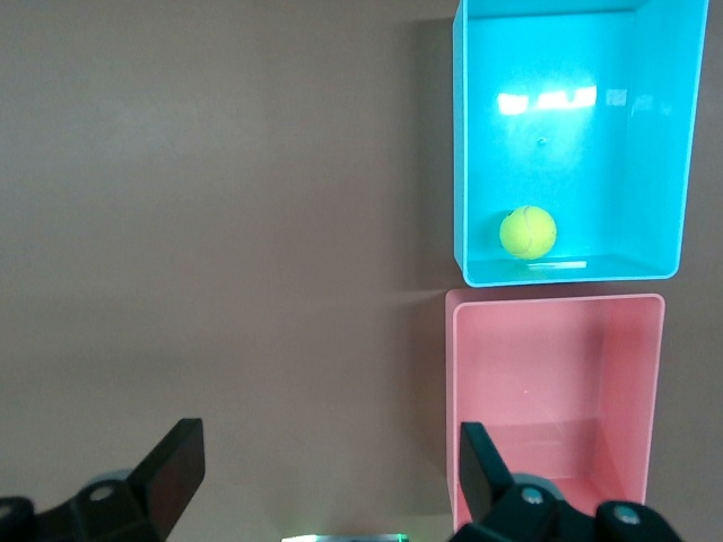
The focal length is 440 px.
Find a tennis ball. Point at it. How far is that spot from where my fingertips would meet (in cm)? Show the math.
Where the fingertips would meet: pixel (335, 431), depth ≈ 16.4 cm
Tennis ball: pixel (528, 230), depth ≈ 51.8 cm
Forward = object depth − fingertip depth = 51.8 − 16.4 = 35.4 cm
Right of the fingertips ≈ 20.5 cm
Down from the fingertips ≈ -11.0 cm
Straight-line distance = √(forward² + right² + down²) = √(35.4² + 20.5² + (-11.0)²) = 42.4 cm
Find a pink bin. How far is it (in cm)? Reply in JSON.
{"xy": [556, 375], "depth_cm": 60.9}
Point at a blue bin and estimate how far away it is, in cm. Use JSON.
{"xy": [576, 90], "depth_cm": 54.2}
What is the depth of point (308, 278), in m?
0.584
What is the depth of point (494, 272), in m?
0.529
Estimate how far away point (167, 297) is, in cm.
58.8
